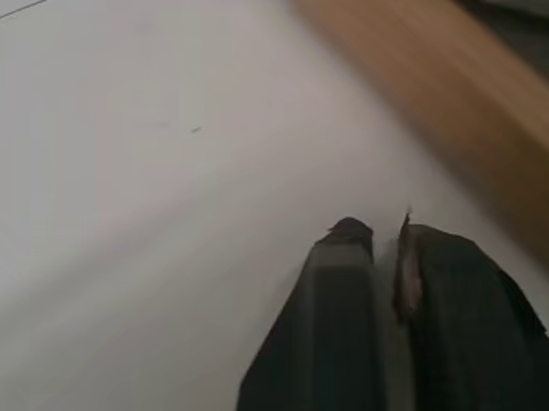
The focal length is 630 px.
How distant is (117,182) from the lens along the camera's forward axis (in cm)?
11.5

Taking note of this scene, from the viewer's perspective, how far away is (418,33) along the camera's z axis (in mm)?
106

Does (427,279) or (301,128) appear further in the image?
(301,128)

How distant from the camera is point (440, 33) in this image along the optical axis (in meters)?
0.104

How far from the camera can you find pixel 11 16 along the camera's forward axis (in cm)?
13.8

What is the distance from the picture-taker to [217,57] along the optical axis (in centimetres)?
12.7

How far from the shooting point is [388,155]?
4.29 inches

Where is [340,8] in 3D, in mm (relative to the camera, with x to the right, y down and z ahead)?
(13, -39, 123)

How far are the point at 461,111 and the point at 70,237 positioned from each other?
7.0cm

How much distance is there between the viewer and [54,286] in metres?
0.105

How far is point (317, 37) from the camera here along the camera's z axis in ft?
0.405

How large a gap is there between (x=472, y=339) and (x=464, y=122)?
0.161ft

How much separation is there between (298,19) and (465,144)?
1.73 inches

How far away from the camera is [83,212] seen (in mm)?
112

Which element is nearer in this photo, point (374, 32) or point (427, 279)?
point (427, 279)

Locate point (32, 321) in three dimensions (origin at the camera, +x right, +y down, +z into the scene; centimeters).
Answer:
(-3.8, 1.8, 10.2)

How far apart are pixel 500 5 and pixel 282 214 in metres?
0.053

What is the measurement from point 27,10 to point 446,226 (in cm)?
10.1

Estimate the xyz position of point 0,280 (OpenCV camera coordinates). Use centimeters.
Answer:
(-4.4, 1.2, 10.6)

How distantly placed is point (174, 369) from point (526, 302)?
0.052 meters
